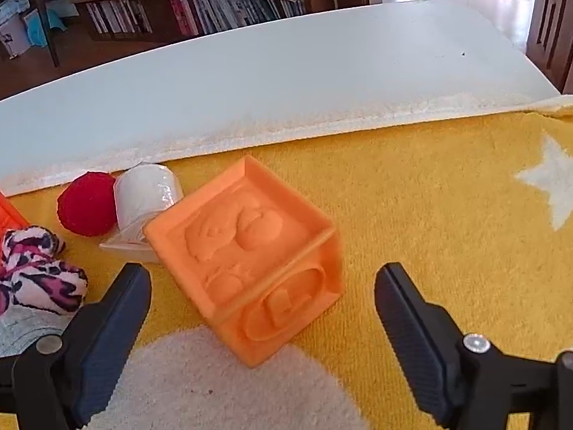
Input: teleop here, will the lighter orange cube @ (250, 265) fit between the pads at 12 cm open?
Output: yes
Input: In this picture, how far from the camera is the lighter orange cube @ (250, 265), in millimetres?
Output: roughly 121 mm
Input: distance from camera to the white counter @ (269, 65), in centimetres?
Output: roughly 30.3 cm
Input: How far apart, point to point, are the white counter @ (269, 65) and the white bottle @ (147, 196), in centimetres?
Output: roughly 17.4 cm
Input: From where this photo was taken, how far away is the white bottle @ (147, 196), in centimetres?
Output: roughly 17.6 cm
